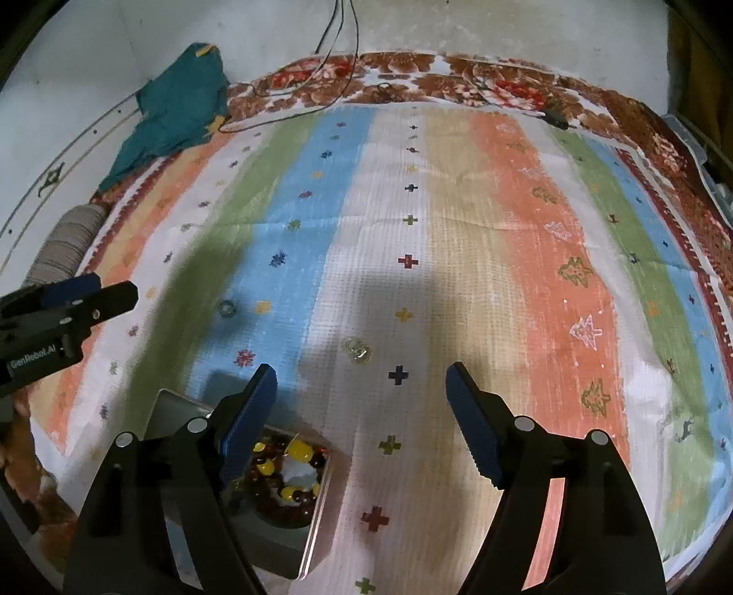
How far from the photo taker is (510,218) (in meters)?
0.30

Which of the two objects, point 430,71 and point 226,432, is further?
point 430,71

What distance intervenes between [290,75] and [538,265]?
3.025 ft

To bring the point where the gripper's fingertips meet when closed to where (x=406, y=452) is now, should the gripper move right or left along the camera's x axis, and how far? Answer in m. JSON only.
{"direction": "right", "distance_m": 0.028}

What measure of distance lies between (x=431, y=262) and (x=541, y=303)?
0.12 meters

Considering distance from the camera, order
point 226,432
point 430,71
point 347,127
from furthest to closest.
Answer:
1. point 430,71
2. point 347,127
3. point 226,432

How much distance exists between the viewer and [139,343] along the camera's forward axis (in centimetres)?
25.6

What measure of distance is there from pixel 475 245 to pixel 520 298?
0.07 meters

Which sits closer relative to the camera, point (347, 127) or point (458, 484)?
point (458, 484)

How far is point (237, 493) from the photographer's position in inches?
6.64

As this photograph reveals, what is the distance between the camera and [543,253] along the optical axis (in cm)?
26.5

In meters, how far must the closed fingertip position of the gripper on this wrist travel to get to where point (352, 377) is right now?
0.10

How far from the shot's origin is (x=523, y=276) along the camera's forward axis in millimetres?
253

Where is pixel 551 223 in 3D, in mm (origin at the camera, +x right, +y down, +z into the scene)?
(232, -94, 288)

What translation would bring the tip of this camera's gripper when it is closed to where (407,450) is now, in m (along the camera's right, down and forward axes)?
(0.029, 0.074, 0.055)

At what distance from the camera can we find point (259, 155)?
45.5cm

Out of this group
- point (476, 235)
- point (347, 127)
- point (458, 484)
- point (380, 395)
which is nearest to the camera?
point (458, 484)

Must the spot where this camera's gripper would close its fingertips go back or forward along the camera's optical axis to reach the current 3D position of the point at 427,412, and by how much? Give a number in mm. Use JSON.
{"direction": "forward", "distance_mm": 70}

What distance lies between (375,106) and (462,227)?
0.44m

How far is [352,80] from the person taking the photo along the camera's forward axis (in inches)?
24.50

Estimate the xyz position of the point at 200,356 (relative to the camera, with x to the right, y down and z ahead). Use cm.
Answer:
(-16.8, 5.8, 24.5)

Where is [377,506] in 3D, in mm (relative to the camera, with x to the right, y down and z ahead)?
(8, 146, 158)

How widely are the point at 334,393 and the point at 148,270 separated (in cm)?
33.9

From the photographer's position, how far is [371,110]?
51.2cm

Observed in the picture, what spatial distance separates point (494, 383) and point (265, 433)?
17.3 centimetres

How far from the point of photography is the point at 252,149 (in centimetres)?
47.5

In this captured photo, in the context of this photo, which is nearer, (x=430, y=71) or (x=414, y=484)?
(x=414, y=484)
